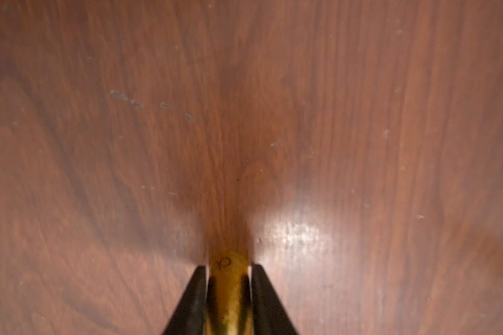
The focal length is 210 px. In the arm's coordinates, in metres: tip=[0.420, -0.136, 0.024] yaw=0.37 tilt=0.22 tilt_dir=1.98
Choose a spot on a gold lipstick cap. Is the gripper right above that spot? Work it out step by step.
Gold lipstick cap: pixel (229, 285)
Going straight down, the gripper lands at: (230, 272)
Gap right in the picture ≈ -0.001 m
Gap up in the picture ≈ 0.007 m (measured parallel to the ground, though from here the point appears below the landing spot)
Picture right, in the arm's axes = (cos(yaw), sin(yaw)) = (cos(0.37), sin(0.37)) = (0.932, 0.362)
Picture up, in the arm's axes = (-sin(yaw), cos(yaw)) = (-0.362, 0.932)
Move = gap right · picture right + gap up · picture up = -0.001 · (0.932, 0.362) + 0.007 · (-0.362, 0.932) = (-0.003, 0.006) m
Goal = tip + move = (0.420, -0.136) + (-0.003, 0.006) = (0.417, -0.130) m
Distance to move = √((-0.003)² + 0.006²) = 0.007 m
Lined up (within 0.02 m)? 0.007 < 0.02, so yes
